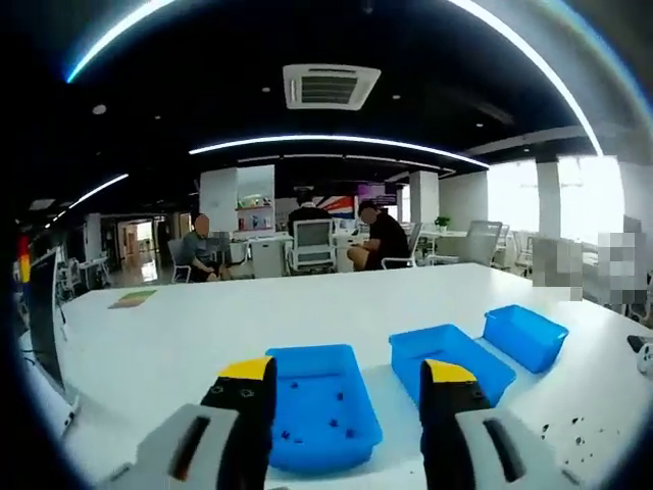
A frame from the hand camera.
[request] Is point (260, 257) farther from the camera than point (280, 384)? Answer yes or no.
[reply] yes
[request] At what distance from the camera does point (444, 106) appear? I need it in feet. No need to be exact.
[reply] 7 feet
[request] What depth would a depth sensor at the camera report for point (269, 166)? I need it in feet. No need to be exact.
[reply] 12 feet
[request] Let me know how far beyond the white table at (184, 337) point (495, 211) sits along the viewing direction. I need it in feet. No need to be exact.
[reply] 12 feet
